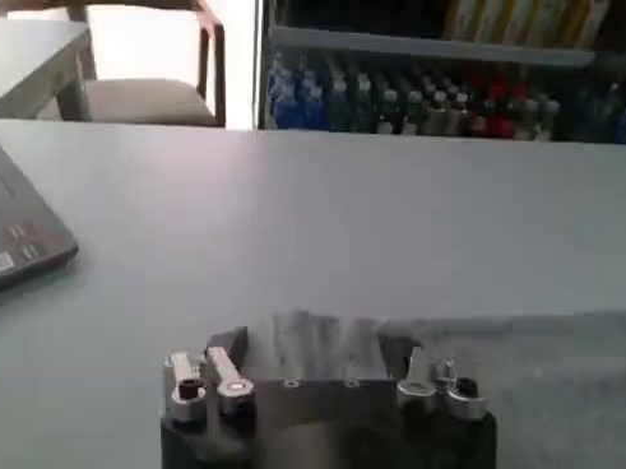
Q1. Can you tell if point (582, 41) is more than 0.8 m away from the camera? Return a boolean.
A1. True

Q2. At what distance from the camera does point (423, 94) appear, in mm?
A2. 1231 mm

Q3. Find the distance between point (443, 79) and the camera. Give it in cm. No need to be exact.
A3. 131 cm

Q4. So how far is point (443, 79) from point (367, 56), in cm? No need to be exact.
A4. 24 cm

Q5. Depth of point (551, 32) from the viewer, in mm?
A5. 1155 mm

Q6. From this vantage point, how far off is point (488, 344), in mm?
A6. 246 mm

